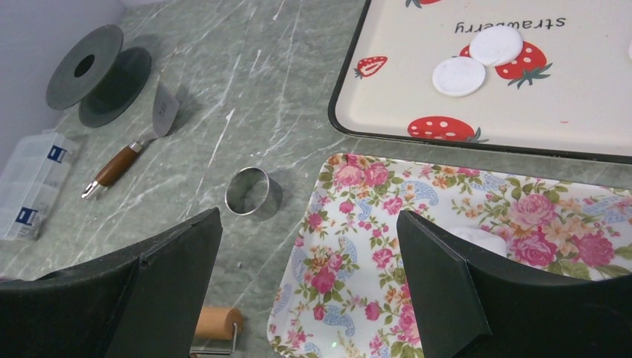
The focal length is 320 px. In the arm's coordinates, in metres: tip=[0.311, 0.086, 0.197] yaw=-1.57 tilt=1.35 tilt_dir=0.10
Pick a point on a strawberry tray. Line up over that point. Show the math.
Strawberry tray: at (549, 106)
Spot straight below the gripper: (395, 280)
Offset right in the image ≈ 0.164 m
Offset up in the image ≈ 0.150 m
Image right, in the arm's axes = (cos(yaw), sin(yaw)) = (cos(-1.57), sin(-1.57)) = (0.001, -1.000)
Image up, in the arm's axes = (-sin(yaw), cos(yaw)) = (1.000, 0.001)
Move = offset right × image right + offset up × image up = 0.164 × (0.001, -1.000) + 0.150 × (1.000, 0.001) = (0.150, -0.164) m
New position = tip + move = (0.311, 0.086) + (0.150, -0.164) = (0.461, -0.078) m
Distance to move = √(0.150² + (-0.164)²) = 0.222 m
Lined up already (within 0.02 m)? 0.222 ≥ 0.02, so no
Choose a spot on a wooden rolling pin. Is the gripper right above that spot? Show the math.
Wooden rolling pin: at (214, 328)
Spot straight below the gripper: (395, 280)
Offset right in the image ≈ -0.188 m
Offset up in the image ≈ -0.042 m
Image right, in the arm's axes = (cos(yaw), sin(yaw)) = (cos(-1.57), sin(-1.57)) = (0.001, -1.000)
Image up, in the arm's axes = (-sin(yaw), cos(yaw)) = (1.000, 0.001)
Move = offset right × image right + offset up × image up = -0.188 × (0.001, -1.000) + (-0.042) × (1.000, 0.001) = (-0.042, 0.188) m
New position = tip + move = (0.311, 0.086) + (-0.042, 0.188) = (0.269, 0.274) m
Distance to move = √((-0.042)² + 0.188²) = 0.193 m
Lined up (within 0.02 m)? 0.193 ≥ 0.02, so no
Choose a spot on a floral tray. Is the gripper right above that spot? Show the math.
Floral tray: at (340, 315)
Spot straight below the gripper: (395, 280)
Offset right in the image ≈ -0.055 m
Offset up in the image ≈ -0.030 m
Image right, in the arm's axes = (cos(yaw), sin(yaw)) = (cos(-1.57), sin(-1.57)) = (0.001, -1.000)
Image up, in the arm's axes = (-sin(yaw), cos(yaw)) = (1.000, 0.001)
Move = offset right × image right + offset up × image up = -0.055 × (0.001, -1.000) + (-0.030) × (1.000, 0.001) = (-0.030, 0.055) m
New position = tip + move = (0.311, 0.086) + (-0.030, 0.055) = (0.281, 0.141) m
Distance to move = √((-0.030)² + 0.055²) = 0.063 m
Lined up (within 0.02 m)? 0.063 ≥ 0.02, so no
